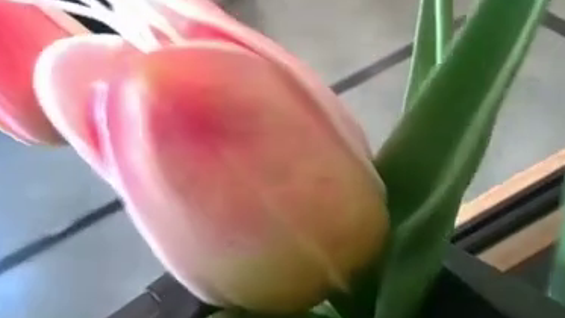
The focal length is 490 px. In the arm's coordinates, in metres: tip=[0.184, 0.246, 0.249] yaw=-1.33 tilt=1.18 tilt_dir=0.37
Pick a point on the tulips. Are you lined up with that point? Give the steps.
Tulips: at (211, 182)
Going straight down, the gripper lands at: (333, 256)
Error right in the picture ~ -0.006 m
Error up in the picture ~ -0.019 m (as if seen from straight overhead; perspective puts the point's pixel above the landing spot)
Picture right, in the arm's axes = (cos(yaw), sin(yaw)) = (cos(-1.33), sin(-1.33)) = (0.238, -0.971)
Picture up, in the arm's axes = (-sin(yaw), cos(yaw)) = (0.971, 0.238)
Move = error right * picture right + error up * picture up = -0.006 * (0.238, -0.971) + (-0.019) * (0.971, 0.238) = (-0.020, 0.001) m
Goal = tip + move = (0.184, 0.246) + (-0.020, 0.001) = (0.164, 0.247) m
Distance to move = sqrt((-0.020)**2 + 0.001**2) = 0.02002 m
Lined up (within 0.02 m)? 0.02002 >= 0.02, so no
